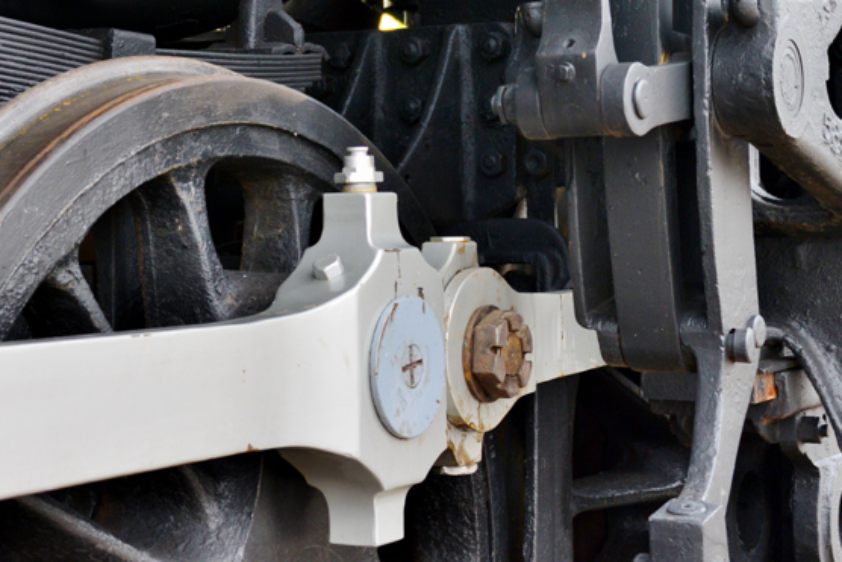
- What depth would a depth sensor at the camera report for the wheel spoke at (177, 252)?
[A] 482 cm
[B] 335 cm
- [B]
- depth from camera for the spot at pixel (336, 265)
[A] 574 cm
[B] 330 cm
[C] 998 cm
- [B]
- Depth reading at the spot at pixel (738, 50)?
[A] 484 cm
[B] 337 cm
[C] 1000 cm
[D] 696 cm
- [B]
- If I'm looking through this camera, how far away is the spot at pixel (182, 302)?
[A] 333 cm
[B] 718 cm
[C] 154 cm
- [A]
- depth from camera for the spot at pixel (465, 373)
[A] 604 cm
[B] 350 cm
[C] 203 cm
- [B]
